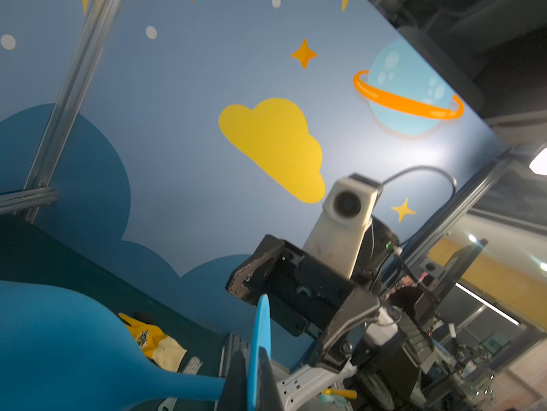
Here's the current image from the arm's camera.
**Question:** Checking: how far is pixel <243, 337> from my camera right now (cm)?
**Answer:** Its depth is about 78.2 cm.

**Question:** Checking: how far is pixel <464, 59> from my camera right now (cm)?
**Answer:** Its depth is about 251.7 cm.

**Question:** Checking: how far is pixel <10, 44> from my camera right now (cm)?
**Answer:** Its depth is about 39.7 cm.

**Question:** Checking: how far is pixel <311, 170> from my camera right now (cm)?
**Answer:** Its depth is about 68.2 cm.

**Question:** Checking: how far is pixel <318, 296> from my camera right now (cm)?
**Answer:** Its depth is about 21.3 cm.

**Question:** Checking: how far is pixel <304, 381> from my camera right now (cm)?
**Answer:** Its depth is about 47.7 cm.

